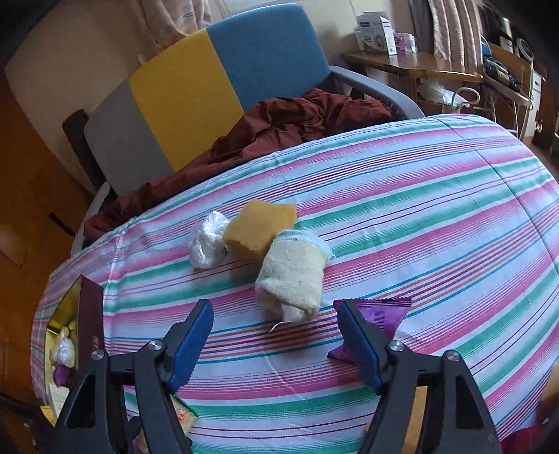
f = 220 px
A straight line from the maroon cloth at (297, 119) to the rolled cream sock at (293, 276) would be 43.8 centimeters long.
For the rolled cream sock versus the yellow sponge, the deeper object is the yellow sponge.
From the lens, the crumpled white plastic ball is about 23.5 centimeters away.
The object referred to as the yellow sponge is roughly 7.5 centimeters long.
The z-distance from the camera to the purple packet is 12.8 centimeters.
